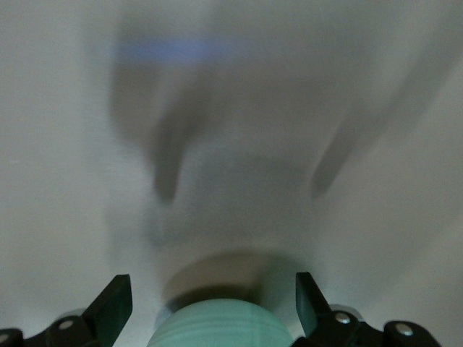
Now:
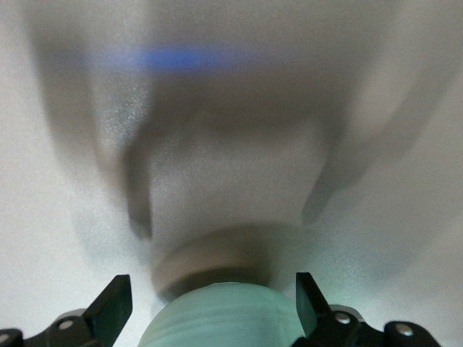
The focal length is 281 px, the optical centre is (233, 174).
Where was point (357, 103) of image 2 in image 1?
[334, 169]
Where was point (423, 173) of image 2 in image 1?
[384, 223]
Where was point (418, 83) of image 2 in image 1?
[376, 160]
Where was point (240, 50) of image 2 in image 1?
[257, 131]
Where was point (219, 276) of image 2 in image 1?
[218, 294]
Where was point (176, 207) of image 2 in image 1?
[194, 232]
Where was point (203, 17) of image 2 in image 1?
[236, 111]
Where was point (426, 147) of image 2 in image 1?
[385, 204]
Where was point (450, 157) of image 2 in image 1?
[403, 213]
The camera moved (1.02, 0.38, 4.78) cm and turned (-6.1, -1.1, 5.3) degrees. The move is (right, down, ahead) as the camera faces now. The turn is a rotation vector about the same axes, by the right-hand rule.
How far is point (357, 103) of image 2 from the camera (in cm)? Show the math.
In image 1: (334, 169)
Lens distortion: small
Without the rotation = (334, 169) rotated by (6.1, 1.1, -5.3) degrees = (339, 129)
Disparity in y = 129 - 103 = 26 px
Pixels from centre = 129 - 174 = -45 px
Depth = (focal length · move down - pixels from centre · move ahead) / disparity = (281 · 0.38 - (-45) · 4.78) / 26 = (106.78 - (-215.1)) / 26 = 321.88 / 26 = 12.4 cm
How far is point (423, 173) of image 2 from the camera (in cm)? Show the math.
In image 1: (384, 223)
Lens distortion: small
Without the rotation = (384, 223) rotated by (6.1, 1.1, -5.3) degrees = (392, 179)
Disparity in x = 392 - 423 = -31 px
Pixels from centre = 392 - 233 = 159 px
Depth = (focal length · move right - pixels from centre · move ahead) / disparity = (281 · 1.02 - 159 · 4.78) / (-31) = (286.62 - 760.02) / (-31) = -473.4 / (-31) = 15.3 cm
